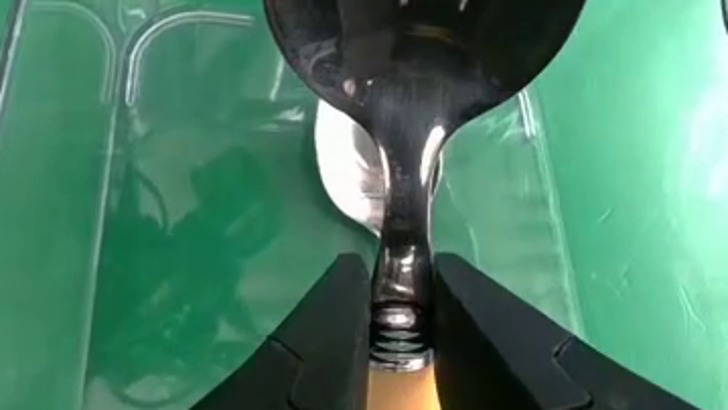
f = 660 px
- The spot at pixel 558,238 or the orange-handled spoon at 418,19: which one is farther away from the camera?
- The spot at pixel 558,238
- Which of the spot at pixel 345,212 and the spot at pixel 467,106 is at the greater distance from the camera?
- The spot at pixel 345,212
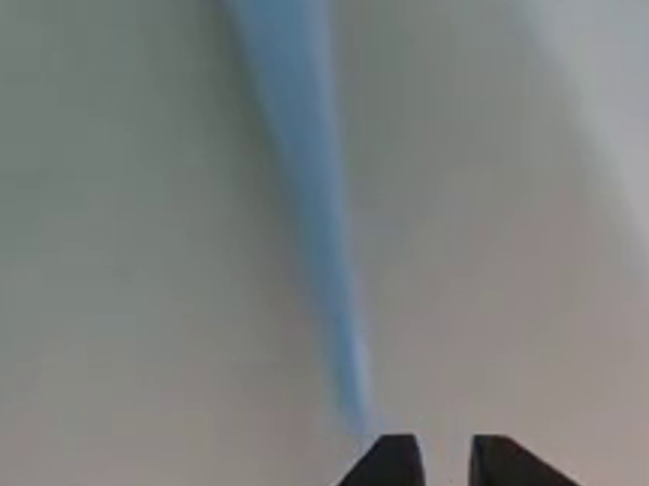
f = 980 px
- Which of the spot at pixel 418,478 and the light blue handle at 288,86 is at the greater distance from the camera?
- The light blue handle at 288,86
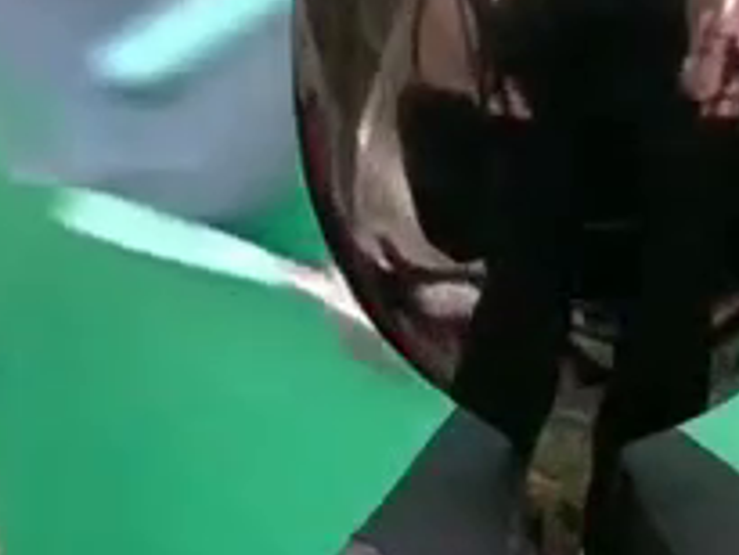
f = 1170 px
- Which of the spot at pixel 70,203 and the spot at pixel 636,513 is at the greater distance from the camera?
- The spot at pixel 70,203
